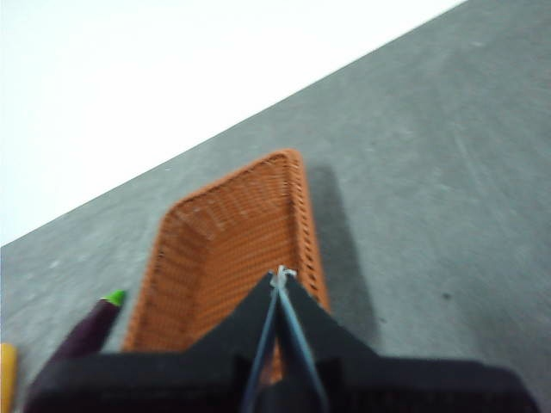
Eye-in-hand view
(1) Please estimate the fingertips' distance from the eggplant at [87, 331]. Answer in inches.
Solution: 15.4in
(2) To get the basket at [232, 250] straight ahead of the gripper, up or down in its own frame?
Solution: down
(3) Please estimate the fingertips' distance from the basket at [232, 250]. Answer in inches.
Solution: 12.7in
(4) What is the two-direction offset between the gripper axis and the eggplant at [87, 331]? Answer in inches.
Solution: left: 8.5in, down: 8.6in
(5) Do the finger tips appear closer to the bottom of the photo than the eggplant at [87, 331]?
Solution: no
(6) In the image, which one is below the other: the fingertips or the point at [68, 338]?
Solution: the point at [68, 338]
